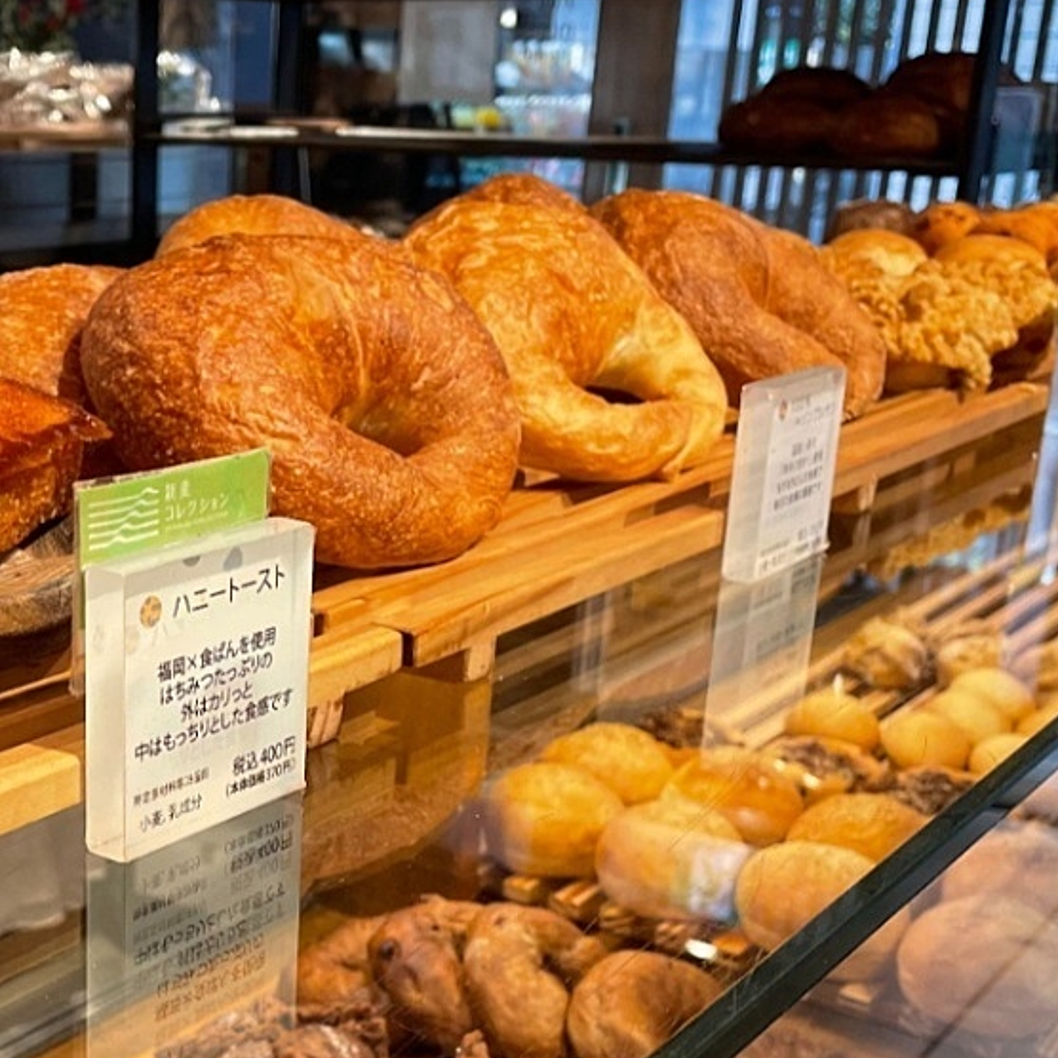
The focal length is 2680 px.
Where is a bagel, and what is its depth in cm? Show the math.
Pixel: (313, 387)
Opposite edges: (99, 303), (514, 469)
Apparent size = sqrt((514 - 99)^2 + (469 - 303)^2) = 447 px
Physical size: about 13.8 cm
Depth = focal length * physical size / apparent size = 2680 * 13.8 / 447 = 82.7 cm
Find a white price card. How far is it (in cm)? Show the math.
Pixel: (196, 684)
Opposite edges: (134, 857), (267, 520)
Apparent size = sqrt((267 - 134)^2 + (857 - 520)^2) = 362 px
Physical size: about 9.4 cm
Depth = focal length * physical size / apparent size = 2680 * 9.4 / 362 = 69.6 cm
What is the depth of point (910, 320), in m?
1.193
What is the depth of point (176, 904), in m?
0.722
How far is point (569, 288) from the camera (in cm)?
96.4
